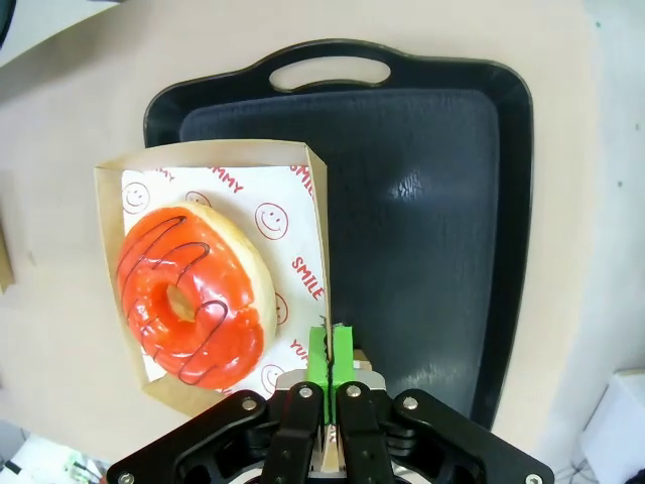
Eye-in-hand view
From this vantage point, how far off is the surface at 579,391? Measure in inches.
Roughly 52.6 inches.

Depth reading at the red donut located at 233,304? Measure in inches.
Somewhere near 6.0 inches.

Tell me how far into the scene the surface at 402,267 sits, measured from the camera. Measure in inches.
It's 11.3 inches away.

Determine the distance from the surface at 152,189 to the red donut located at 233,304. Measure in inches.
Roughly 3.1 inches.

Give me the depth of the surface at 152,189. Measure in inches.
I'd say 6.9 inches.

